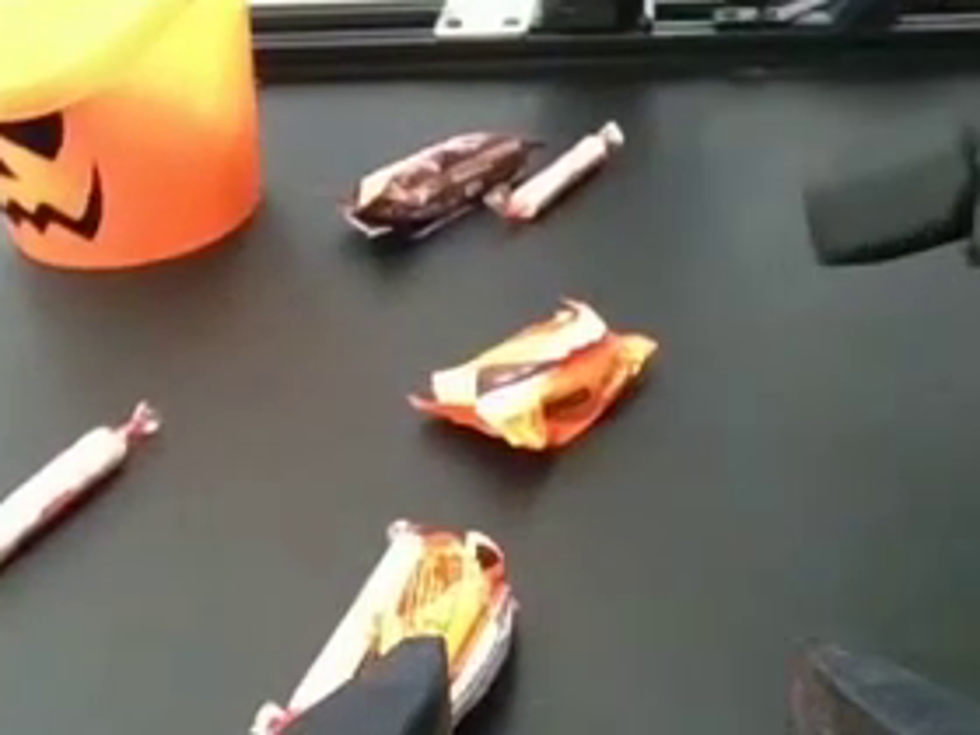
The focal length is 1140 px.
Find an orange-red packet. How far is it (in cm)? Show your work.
Location: (530, 393)
Endpoints: (514, 337), (569, 439)
Size in pixels = √((569 - 514)² + (439 - 337)²) = 116 px
Real size ≈ 3.9 cm
Depth = focal length · real size / size in pixels = 1140 · 3.9 / 116 = 38.3 cm
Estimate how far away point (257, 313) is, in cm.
43.6
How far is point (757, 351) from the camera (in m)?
0.397
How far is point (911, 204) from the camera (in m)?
0.258
